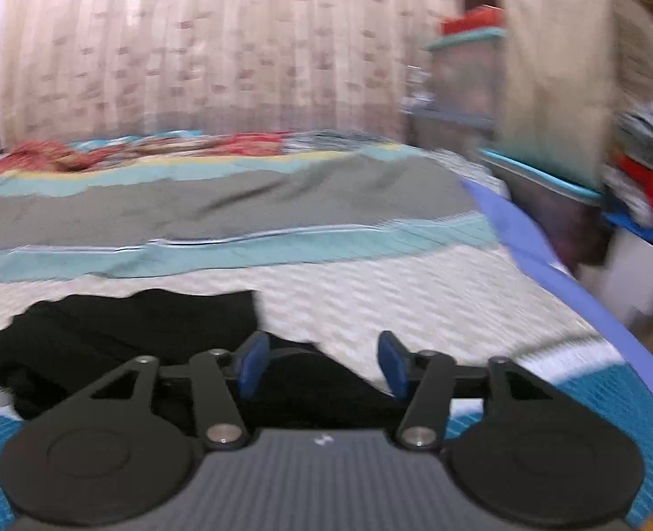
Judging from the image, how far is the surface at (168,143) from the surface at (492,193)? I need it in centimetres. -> 93.6
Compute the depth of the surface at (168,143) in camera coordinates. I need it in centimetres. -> 91.6
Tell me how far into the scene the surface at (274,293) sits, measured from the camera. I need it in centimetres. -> 43.2
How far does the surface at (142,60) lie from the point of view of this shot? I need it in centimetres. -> 99.5
